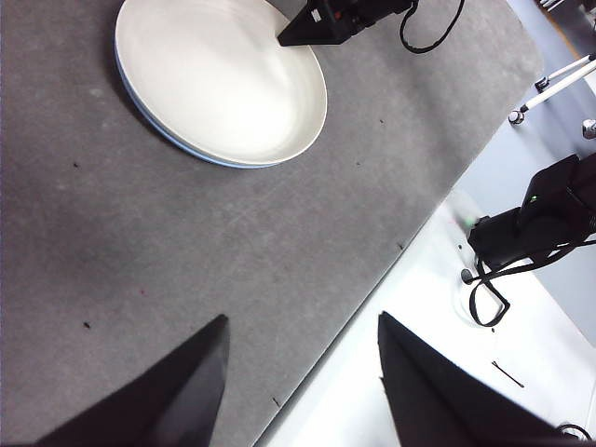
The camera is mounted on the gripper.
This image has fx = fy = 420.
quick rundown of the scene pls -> A pale oval-looking plate with a blue outer side sits on a dark grey, speckled surface, with a black gripper-like part touching its rim. Off the edge of the surface there's a pale floor area, with another black device with cables on the right. Two blurry dark finger shapes come in from the bottom of the frame.
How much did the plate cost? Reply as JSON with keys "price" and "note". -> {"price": null, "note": "can't tell the price from a photo"}
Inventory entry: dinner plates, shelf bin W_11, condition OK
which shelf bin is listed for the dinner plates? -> Bin W_11
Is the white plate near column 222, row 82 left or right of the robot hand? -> Left.
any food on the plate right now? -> No, the plate is empty.
